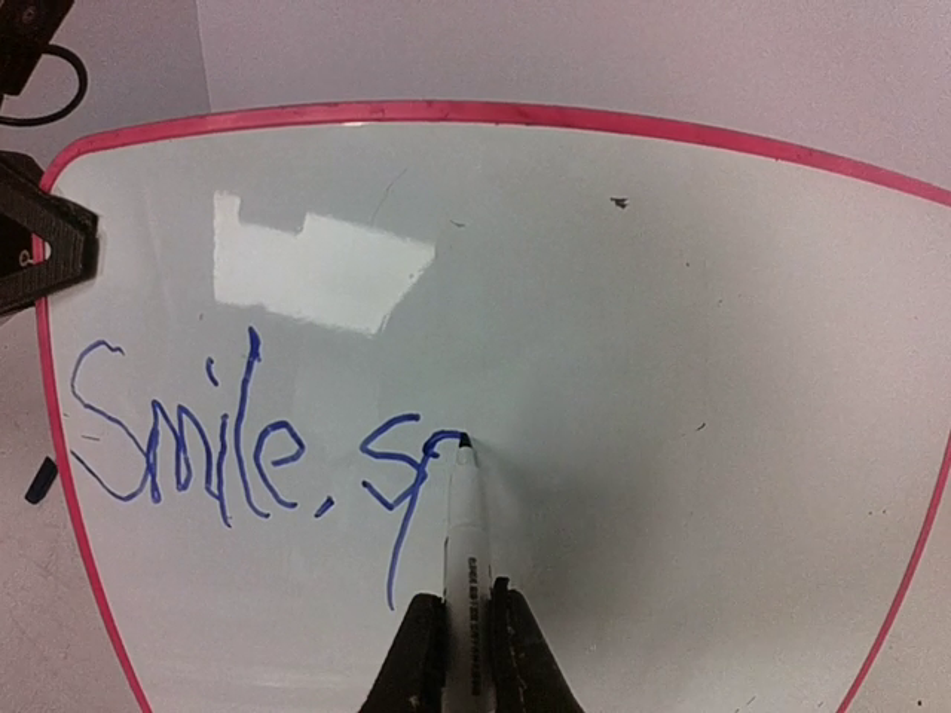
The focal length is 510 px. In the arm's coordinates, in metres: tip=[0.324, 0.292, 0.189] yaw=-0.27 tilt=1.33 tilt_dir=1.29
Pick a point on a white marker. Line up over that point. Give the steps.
White marker: pixel (462, 520)
Going straight down, the gripper lands at: (475, 614)
Error right in the image ~ -0.003 m
Error up in the image ~ 0.025 m
Image right, in the arm's axes = (cos(yaw), sin(yaw)) = (cos(-0.27), sin(-0.27)) = (0.964, -0.267)
Image up, in the arm's axes = (-sin(yaw), cos(yaw)) = (0.267, 0.964)
Move = error right * image right + error up * image up = -0.003 * (0.964, -0.267) + 0.025 * (0.267, 0.964) = (0.004, 0.025) m
New position = tip + move = (0.324, 0.292) + (0.004, 0.025) = (0.328, 0.317) m
Length of the move = sqrt(0.004**2 + 0.025**2) = 0.025 m
Lined up to begin with (within 0.02 m)? 0.025 >= 0.02, so no
